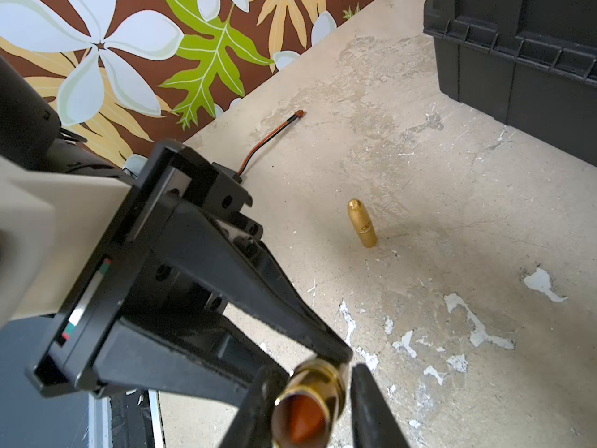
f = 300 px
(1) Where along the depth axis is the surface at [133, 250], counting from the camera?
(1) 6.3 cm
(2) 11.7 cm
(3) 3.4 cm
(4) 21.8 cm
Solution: (2)
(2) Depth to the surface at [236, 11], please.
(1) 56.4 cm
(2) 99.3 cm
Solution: (1)
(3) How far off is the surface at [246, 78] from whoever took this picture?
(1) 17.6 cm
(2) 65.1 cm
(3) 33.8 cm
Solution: (2)
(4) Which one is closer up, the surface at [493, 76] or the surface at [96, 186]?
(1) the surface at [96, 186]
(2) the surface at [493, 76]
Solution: (1)
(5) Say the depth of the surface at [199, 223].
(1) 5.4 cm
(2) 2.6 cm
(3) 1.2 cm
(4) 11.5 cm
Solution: (4)
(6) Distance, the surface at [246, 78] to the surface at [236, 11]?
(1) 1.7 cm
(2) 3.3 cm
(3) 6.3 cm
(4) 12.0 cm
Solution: (4)
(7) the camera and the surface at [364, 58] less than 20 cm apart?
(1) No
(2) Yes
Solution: (1)
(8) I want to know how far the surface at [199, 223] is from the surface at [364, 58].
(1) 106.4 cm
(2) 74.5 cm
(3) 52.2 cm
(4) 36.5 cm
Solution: (3)
